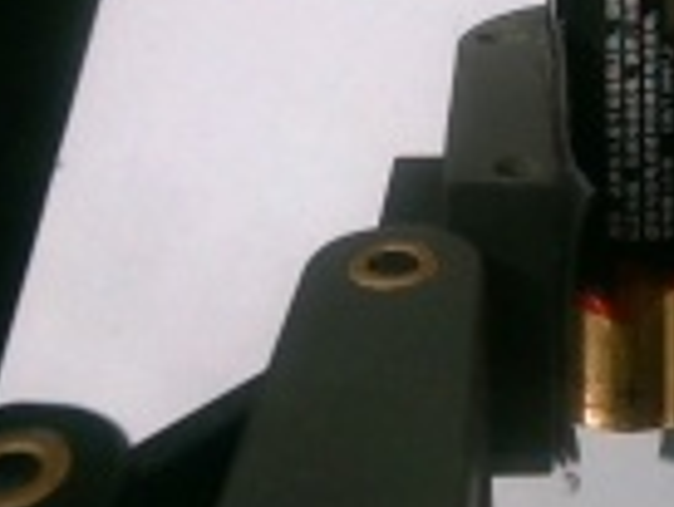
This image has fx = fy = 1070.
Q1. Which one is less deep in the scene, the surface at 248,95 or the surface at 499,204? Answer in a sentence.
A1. Of the surface at 248,95 and the surface at 499,204, the shallower in depth is the surface at 499,204.

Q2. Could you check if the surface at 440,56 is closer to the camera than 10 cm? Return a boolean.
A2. False

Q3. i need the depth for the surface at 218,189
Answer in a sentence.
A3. Along the camera's viewing axis, the surface at 218,189 is 26.9 cm out.

